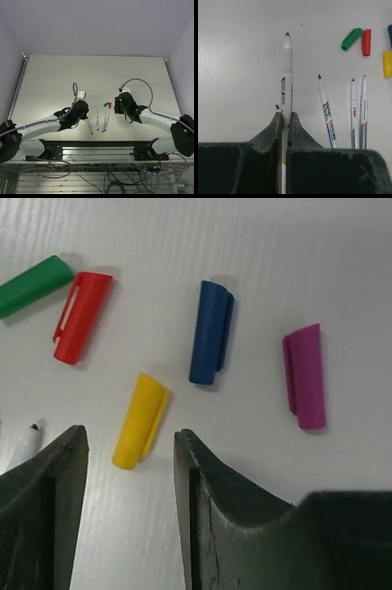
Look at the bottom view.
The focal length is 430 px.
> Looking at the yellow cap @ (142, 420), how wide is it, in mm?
That'd be about 15 mm.
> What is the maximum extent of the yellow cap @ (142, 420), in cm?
4.0 cm or so.
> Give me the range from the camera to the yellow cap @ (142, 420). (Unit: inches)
Somewhere near 7.1 in.
